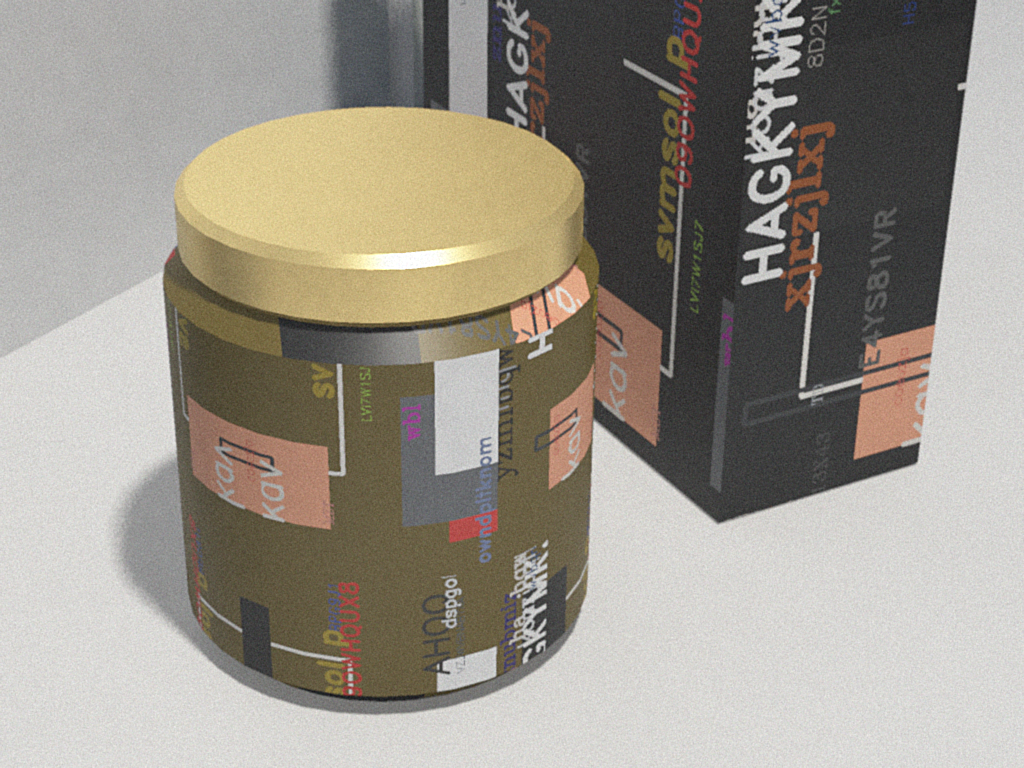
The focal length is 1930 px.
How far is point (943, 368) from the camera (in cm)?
53.8
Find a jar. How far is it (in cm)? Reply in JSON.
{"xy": [383, 398], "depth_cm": 36.2}
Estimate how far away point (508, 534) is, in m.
0.386
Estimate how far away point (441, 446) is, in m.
0.369
